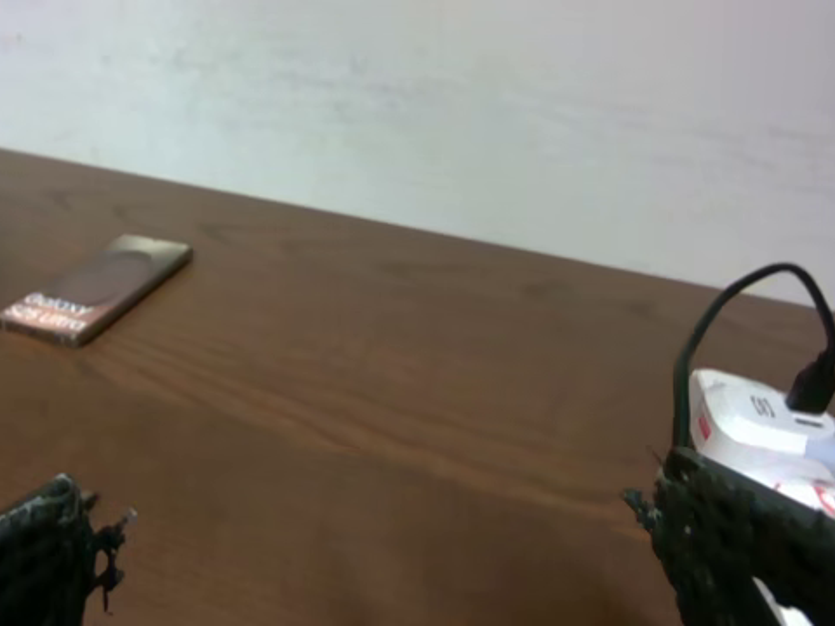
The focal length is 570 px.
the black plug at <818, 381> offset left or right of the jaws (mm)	right 241
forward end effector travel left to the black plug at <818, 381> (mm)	180
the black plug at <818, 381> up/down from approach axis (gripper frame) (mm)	down 84
